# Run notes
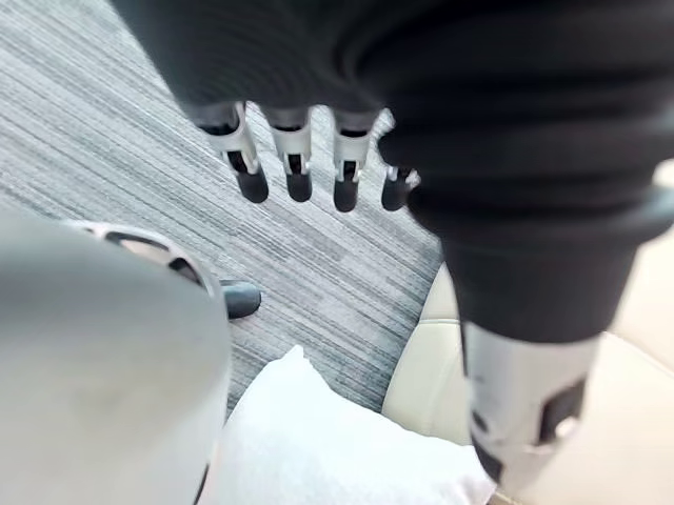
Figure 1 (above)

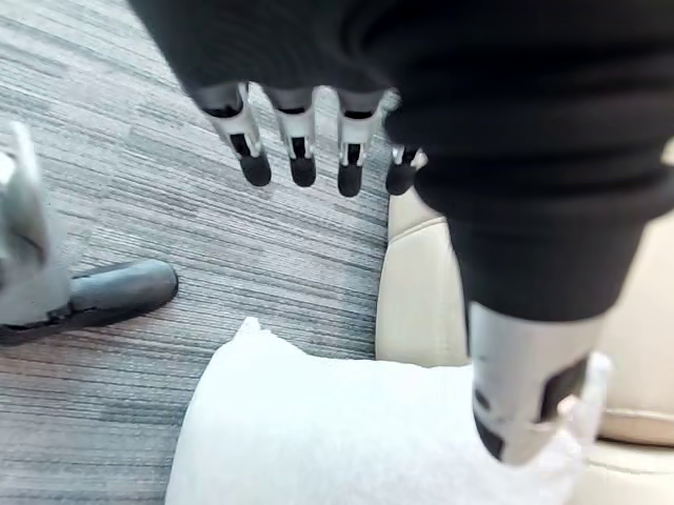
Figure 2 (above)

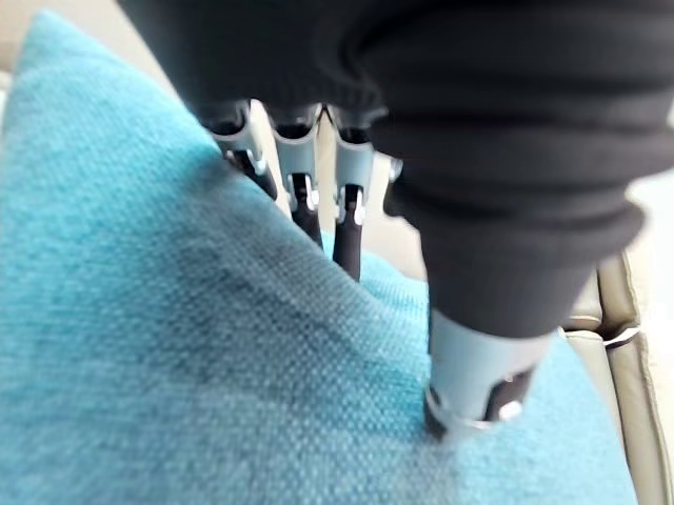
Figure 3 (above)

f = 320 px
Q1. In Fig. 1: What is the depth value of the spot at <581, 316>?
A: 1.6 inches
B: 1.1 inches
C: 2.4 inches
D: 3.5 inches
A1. C

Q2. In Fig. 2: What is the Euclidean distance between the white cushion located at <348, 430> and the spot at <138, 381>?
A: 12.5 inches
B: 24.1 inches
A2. A

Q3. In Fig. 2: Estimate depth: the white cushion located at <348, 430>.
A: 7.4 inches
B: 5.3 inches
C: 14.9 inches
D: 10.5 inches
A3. A

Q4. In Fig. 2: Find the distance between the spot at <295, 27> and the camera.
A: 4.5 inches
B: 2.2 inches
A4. B

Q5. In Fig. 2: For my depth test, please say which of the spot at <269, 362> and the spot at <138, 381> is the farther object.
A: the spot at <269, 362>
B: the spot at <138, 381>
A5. B

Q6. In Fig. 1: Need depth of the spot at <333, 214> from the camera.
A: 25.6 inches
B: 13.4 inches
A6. A

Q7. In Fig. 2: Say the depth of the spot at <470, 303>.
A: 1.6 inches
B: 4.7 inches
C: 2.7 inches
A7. C

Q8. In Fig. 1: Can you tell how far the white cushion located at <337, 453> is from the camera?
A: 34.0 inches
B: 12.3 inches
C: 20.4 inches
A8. B

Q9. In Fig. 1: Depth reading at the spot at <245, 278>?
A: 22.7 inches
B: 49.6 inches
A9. A

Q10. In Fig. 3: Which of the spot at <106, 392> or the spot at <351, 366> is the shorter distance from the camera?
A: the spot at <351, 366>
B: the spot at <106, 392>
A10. B

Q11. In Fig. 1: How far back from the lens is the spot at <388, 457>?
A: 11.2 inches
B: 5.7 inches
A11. A

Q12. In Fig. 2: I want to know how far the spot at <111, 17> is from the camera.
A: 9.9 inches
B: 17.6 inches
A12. B

